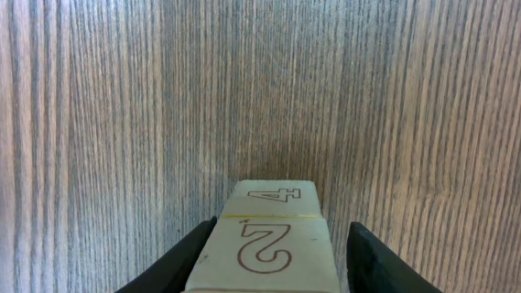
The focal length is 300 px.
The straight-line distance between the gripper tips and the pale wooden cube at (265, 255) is 0.031 m.
